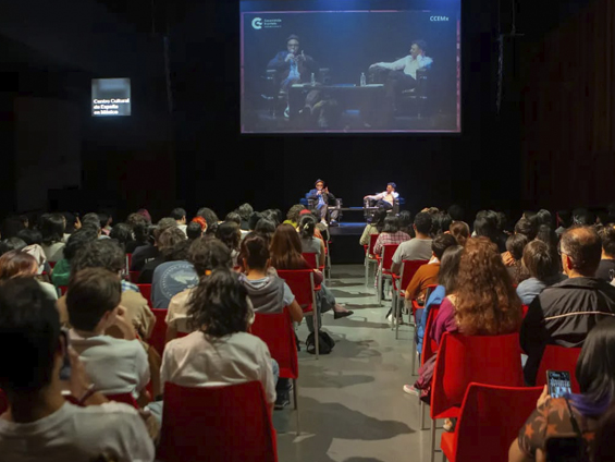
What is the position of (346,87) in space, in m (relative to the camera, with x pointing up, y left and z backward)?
(2.67, -0.73, -12.87)

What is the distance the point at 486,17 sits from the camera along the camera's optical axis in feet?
43.8

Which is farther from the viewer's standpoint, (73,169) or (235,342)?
(73,169)

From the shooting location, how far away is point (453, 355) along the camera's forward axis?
116 inches

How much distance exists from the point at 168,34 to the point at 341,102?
12.0 ft

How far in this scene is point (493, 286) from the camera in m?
3.12

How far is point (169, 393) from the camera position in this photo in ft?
7.41

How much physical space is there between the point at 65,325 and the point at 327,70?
1078 centimetres

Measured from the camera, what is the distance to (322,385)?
4.85 m

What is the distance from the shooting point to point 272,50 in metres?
12.9

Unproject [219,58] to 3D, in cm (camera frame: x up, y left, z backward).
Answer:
(341, 174, -1369)

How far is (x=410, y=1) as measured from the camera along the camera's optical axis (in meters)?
12.8

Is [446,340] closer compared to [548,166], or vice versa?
[446,340]

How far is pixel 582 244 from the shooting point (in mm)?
3089

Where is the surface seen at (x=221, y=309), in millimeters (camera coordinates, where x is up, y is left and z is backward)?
(-295, 321, -2582)

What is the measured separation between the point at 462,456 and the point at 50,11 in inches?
402

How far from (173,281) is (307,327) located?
2.54 meters

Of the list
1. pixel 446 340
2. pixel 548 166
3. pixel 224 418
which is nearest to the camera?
pixel 224 418

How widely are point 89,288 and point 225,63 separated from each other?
11838mm

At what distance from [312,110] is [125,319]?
34.9ft

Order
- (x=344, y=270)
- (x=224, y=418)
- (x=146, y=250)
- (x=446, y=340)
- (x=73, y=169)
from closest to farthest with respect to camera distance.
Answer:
(x=224, y=418) → (x=446, y=340) → (x=146, y=250) → (x=344, y=270) → (x=73, y=169)

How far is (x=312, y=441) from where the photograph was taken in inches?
150

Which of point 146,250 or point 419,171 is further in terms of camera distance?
point 419,171
